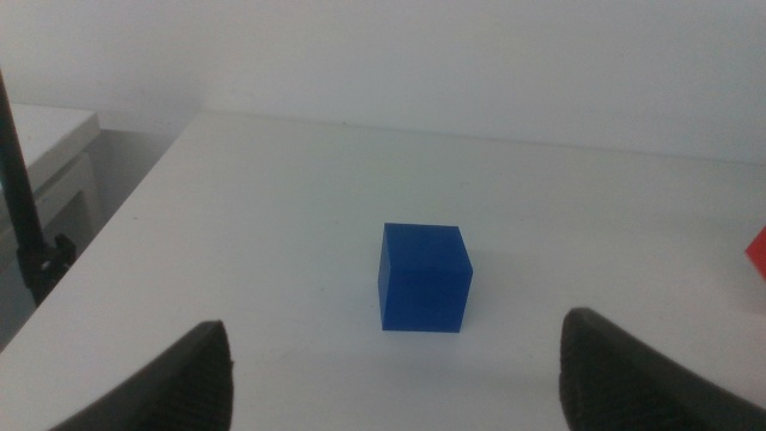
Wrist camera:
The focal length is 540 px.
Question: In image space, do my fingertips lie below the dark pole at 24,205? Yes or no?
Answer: Yes

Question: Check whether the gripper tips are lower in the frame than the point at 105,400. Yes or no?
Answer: No

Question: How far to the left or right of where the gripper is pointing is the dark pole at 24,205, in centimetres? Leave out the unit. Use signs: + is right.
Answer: -29.0

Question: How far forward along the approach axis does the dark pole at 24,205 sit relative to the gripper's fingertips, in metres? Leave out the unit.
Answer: 0.312

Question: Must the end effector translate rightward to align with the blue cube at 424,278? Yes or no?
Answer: Yes

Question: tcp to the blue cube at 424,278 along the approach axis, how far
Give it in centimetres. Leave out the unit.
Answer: 18.2

